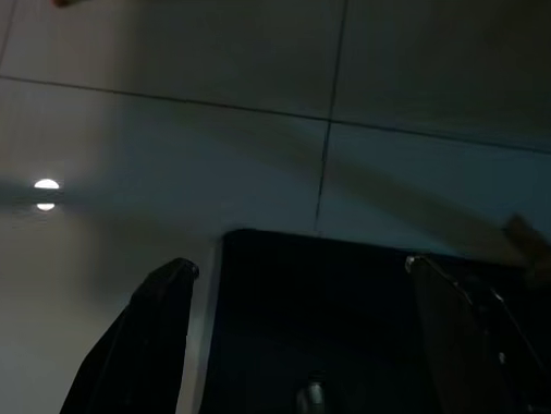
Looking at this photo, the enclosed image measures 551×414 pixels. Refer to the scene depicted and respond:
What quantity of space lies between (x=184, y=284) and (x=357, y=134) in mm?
685

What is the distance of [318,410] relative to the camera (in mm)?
605

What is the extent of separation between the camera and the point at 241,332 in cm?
63.2

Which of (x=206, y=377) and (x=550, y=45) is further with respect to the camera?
(x=550, y=45)

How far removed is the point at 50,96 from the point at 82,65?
0.258ft

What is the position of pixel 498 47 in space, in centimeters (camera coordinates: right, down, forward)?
(42.9, -30.8, 86.3)

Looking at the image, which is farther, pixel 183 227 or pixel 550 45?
pixel 550 45

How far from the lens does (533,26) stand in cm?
87.3

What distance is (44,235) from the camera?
0.671 metres

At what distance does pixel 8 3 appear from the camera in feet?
2.605

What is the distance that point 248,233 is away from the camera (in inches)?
26.72

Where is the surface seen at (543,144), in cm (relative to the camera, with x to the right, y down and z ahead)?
(48.6, -11.3, 81.1)

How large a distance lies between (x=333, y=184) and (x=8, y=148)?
21.33 inches

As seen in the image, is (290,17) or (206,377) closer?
(206,377)

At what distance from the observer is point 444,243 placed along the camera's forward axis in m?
0.695

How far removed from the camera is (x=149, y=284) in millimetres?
96

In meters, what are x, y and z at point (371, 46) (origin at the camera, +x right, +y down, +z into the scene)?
(0.177, -0.295, 0.817)

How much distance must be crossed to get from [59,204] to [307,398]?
47.9 centimetres

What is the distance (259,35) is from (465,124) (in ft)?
1.340

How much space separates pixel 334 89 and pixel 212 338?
1.529 feet

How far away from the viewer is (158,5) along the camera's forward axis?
2.709 feet
